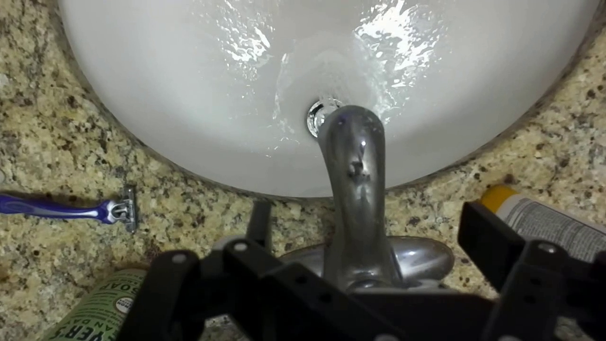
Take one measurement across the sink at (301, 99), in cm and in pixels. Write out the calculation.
True size ≈ 35.3 cm
Opposite edges: (100, 99), (539, 99)
Apparent size = 539 − 100 = 439 px
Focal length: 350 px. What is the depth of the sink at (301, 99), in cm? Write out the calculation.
Distance from the camera = focal length × true size / apparent size = 350 × 35.3 / 439 = 28.1 cm
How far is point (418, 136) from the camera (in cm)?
27.9
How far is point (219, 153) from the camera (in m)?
0.290
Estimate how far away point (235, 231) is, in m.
0.289
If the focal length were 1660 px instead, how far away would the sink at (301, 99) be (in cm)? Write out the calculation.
Distance from the camera = focal length × true size / apparent size = 1660 × 35.3 / 439 = 133.5 cm
